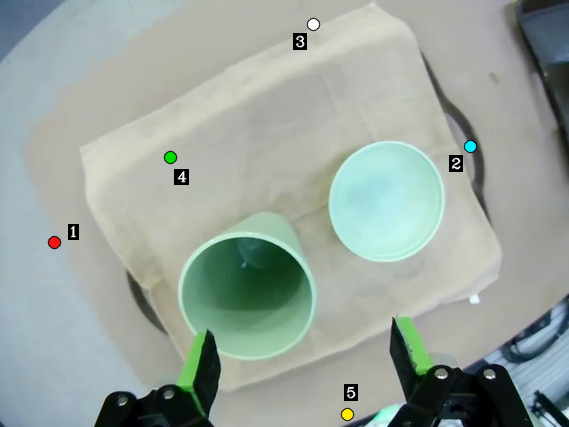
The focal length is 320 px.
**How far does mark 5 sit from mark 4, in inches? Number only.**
16.3

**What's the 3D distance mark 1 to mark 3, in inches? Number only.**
17.0

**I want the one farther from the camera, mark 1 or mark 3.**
mark 1

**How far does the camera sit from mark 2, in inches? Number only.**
12.0

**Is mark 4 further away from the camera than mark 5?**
no

